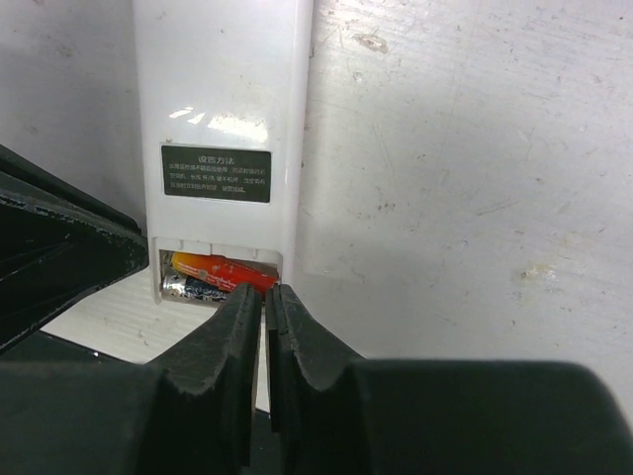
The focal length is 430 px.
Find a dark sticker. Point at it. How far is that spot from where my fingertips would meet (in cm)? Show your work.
Where the fingertips would meet: pixel (262, 290), depth ~ 14.9 cm
Dark sticker: pixel (220, 173), depth ~ 14.2 cm
Forward = object depth - fingertip depth = 14.2 - 14.9 = -0.7 cm
Right of the fingertips ~ -1.4 cm
Down from the fingertips ~ -3.9 cm
Distance = sqrt(forward**2 + right**2 + down**2) = sqrt((-0.7)**2 + (-1.4)**2 + (-3.9)**2) = 4.2 cm
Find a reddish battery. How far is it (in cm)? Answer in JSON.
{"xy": [214, 269], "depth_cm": 15.6}
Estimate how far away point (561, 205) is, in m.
0.142
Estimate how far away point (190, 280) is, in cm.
16.3
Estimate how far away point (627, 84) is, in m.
0.127
